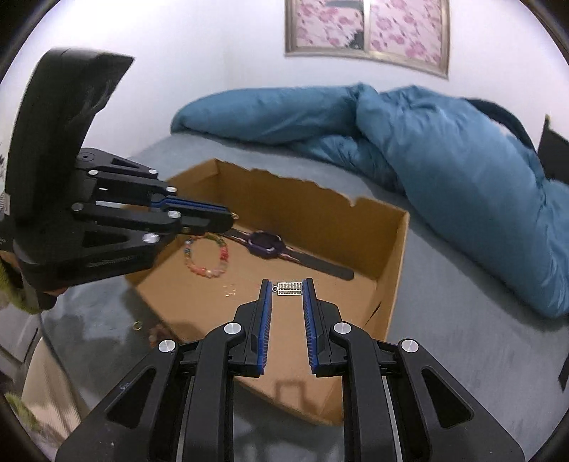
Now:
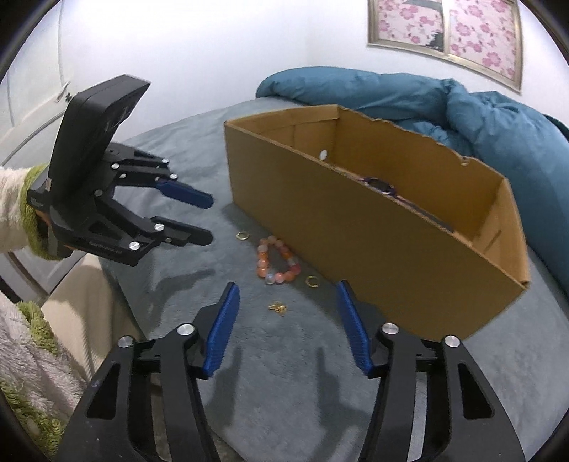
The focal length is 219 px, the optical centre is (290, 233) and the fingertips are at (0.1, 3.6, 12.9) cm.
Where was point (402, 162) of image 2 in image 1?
[286, 211]
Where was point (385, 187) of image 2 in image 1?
[272, 240]
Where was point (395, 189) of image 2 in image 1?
[283, 241]
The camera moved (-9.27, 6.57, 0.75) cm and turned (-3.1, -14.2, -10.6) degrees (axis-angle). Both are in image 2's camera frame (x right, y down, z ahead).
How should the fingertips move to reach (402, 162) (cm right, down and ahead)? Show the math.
In image 1: (286, 211)
Lens distortion: too large to triangulate
Estimated depth ≈ 28.4 cm
Right of the camera ≈ 16.8 cm
Down from the camera ≈ -10.7 cm
From the fingertips = (right, down, depth) - fingertips = (16.8, -10.7, 28.4) - (0.1, 3.6, 12.9) = (16.7, -14.3, 15.5) cm
Between the fingers? no
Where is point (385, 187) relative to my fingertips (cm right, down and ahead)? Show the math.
In image 1: (272, 240)
Lens distortion: too large to triangulate
Estimated depth ≈ 30.4 cm
Right of the camera ≈ 14.4 cm
Down from the camera ≈ -7.0 cm
From the fingertips = (right, down, depth) - fingertips = (14.4, -7.0, 30.4) - (0.1, 3.6, 12.9) = (14.3, -10.6, 17.5) cm
Between the fingers? no
